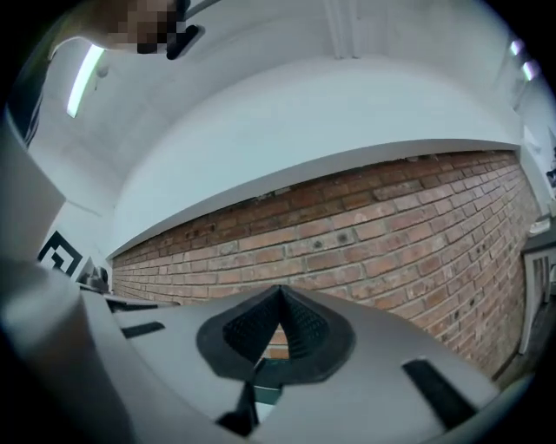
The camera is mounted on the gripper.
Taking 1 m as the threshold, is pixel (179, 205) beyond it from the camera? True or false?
False
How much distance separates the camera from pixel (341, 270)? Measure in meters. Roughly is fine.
I'd estimate 0.38 m.
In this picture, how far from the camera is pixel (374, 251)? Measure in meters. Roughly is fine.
I'd say 0.36 m.
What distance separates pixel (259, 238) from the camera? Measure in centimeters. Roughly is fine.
Approximately 50 cm.
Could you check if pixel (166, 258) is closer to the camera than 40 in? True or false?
True
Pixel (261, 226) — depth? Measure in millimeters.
It's 515 mm away.
